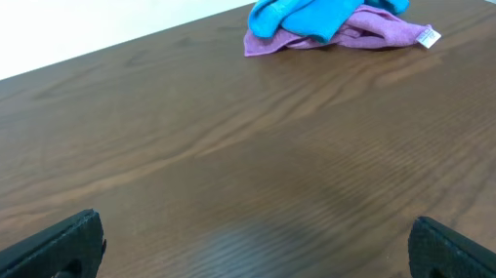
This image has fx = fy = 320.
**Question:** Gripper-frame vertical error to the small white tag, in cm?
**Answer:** Up 0.5 centimeters.

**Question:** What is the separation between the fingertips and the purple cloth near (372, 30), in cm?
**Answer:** Approximately 38.3 centimeters.

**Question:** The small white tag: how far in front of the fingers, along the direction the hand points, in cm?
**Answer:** Approximately 34.5 centimeters.

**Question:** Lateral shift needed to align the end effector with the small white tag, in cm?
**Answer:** Right 22.3 centimeters.

